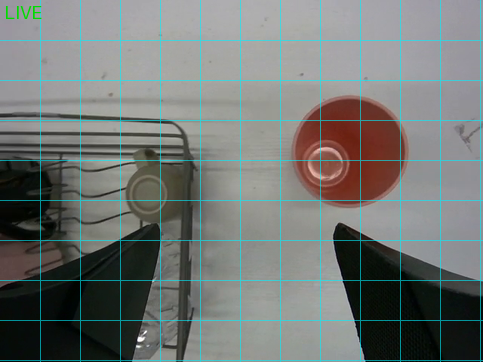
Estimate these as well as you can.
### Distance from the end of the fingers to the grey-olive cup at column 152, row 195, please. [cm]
16.7

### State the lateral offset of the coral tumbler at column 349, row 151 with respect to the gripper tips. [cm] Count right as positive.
11.6

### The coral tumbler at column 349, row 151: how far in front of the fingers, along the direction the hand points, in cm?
16.2

